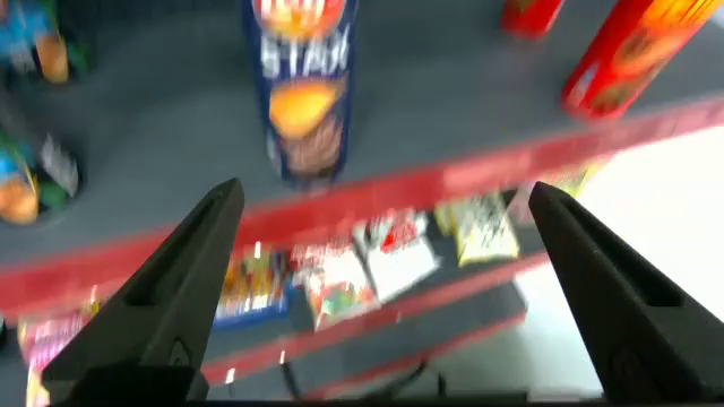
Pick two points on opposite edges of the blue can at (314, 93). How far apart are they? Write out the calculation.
Actual span ≈ 5.7 cm
Endpoints: (258, 93), (351, 93)
Span in pixels = 351 − 258 = 93 px
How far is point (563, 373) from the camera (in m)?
1.157
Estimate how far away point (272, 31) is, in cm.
18.4
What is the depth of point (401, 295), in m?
0.688
